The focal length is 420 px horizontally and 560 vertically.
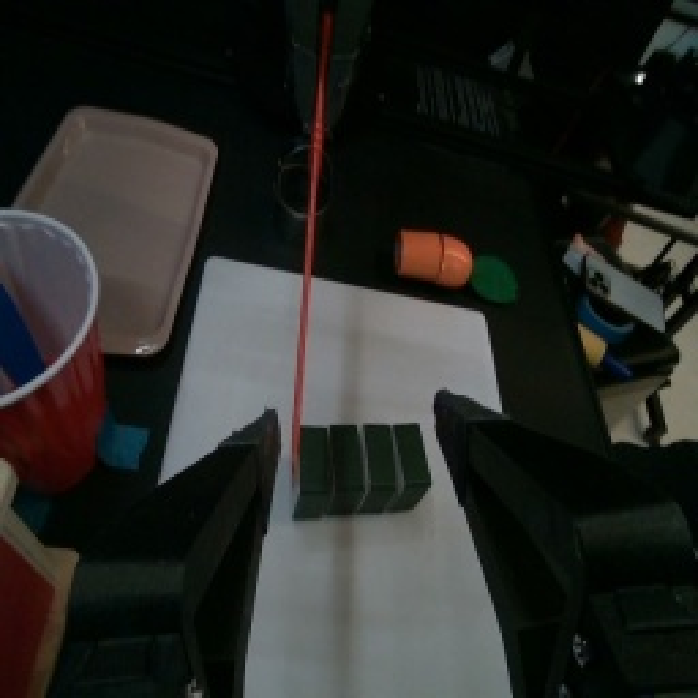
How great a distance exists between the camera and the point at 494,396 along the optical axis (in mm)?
389

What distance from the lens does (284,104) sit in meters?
0.490

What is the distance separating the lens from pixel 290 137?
0.503 m

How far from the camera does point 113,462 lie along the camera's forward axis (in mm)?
290

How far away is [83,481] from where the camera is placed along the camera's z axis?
28.1 centimetres

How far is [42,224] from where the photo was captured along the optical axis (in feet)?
0.806
